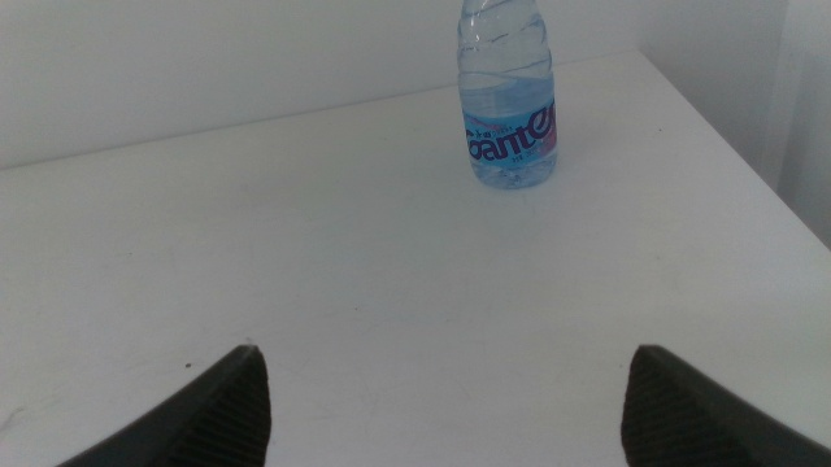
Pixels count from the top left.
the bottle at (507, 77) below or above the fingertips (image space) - Above
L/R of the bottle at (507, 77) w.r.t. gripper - Right
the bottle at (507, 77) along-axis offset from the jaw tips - 289 millimeters
